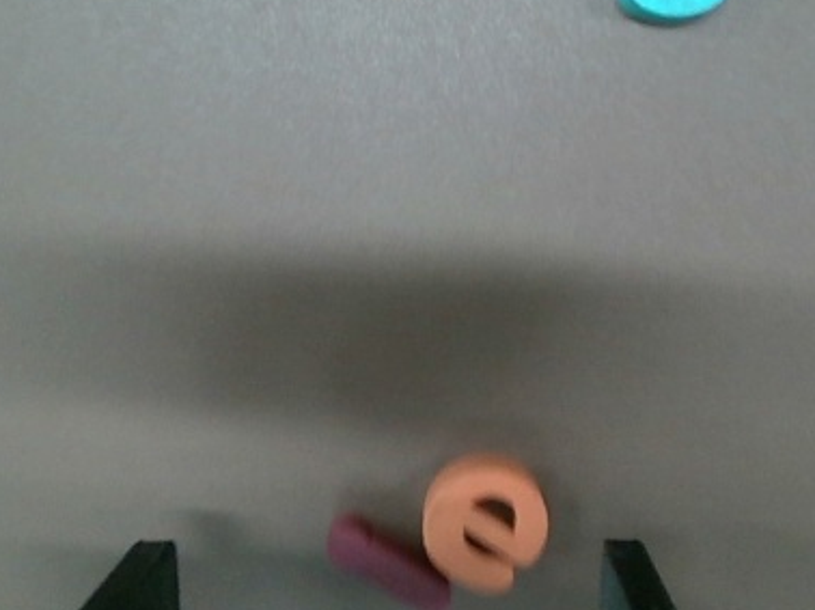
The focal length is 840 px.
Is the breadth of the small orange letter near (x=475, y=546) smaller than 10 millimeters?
No

